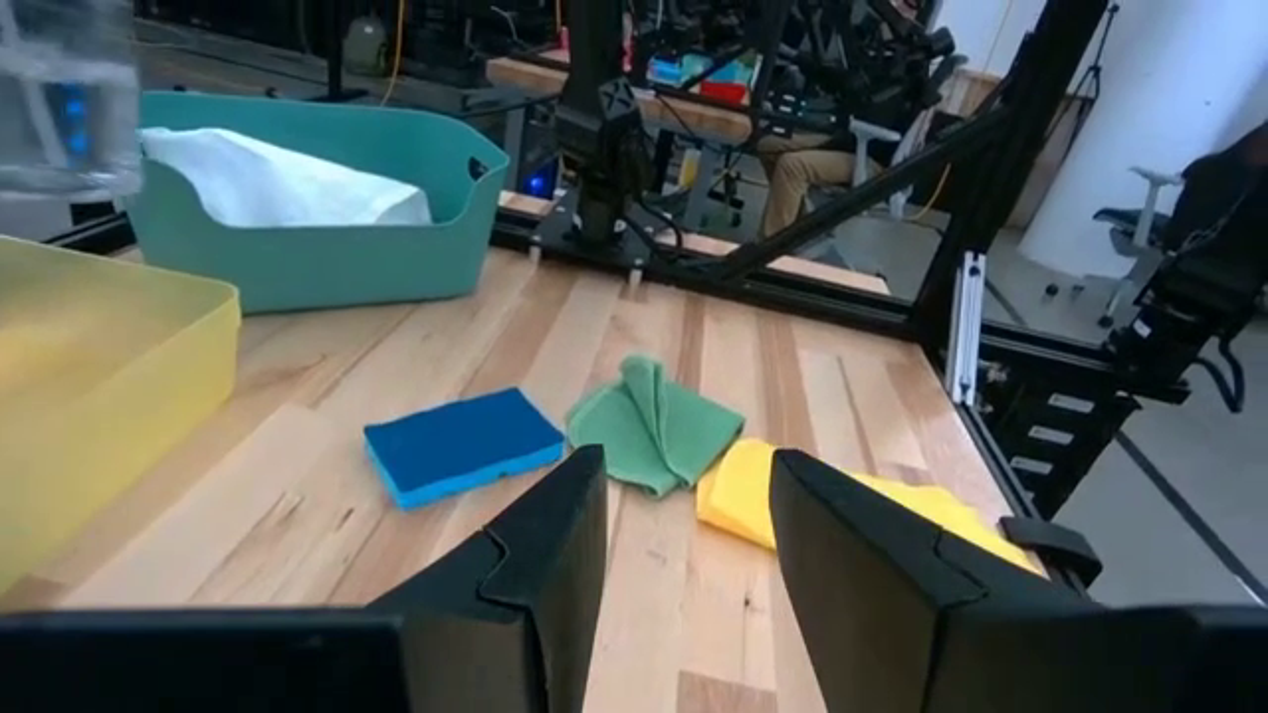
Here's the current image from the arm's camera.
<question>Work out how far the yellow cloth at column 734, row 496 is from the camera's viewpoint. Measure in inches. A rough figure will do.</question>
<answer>16</answer>
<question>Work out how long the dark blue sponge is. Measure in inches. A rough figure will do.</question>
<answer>4</answer>
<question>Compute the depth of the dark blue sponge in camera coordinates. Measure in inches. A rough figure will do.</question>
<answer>16</answer>
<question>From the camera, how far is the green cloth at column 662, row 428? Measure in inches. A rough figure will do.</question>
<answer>18</answer>
